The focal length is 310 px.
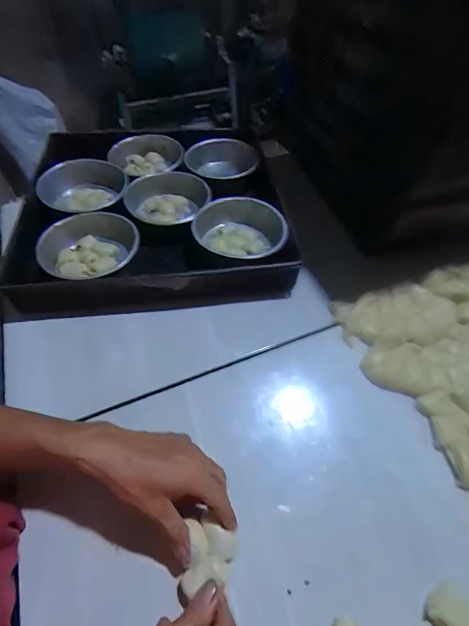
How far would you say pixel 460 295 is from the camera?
51.6 centimetres

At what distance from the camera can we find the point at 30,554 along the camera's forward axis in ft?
1.117

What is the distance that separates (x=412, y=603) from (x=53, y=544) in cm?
39.6

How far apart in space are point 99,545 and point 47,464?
0.154 m

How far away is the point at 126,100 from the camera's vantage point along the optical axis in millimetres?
2034

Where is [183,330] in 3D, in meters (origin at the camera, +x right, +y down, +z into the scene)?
(-0.099, 0.034, 0.610)

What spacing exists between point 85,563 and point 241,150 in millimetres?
756

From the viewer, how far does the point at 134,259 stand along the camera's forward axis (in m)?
0.494

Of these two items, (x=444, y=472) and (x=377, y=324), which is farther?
(x=377, y=324)

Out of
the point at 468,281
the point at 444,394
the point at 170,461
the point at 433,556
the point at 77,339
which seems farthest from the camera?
the point at 77,339

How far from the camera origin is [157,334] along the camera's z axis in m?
0.612

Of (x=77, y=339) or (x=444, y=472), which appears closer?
(x=444, y=472)

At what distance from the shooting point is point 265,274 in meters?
0.484

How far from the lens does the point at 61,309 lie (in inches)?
18.95

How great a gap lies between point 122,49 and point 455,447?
7.151 ft

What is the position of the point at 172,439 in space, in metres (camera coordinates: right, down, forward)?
(-0.063, 0.129, 0.319)

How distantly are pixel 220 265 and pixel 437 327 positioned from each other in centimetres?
34.5

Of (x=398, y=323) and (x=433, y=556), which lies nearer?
(x=433, y=556)

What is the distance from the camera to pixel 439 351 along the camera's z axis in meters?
0.454

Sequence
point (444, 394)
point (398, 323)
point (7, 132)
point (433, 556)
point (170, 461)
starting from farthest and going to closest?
point (7, 132)
point (398, 323)
point (444, 394)
point (433, 556)
point (170, 461)

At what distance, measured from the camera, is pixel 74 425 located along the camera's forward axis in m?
0.305

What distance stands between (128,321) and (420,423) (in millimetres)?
496

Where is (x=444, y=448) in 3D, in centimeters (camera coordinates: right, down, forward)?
(25.7, 16.6, 38.2)
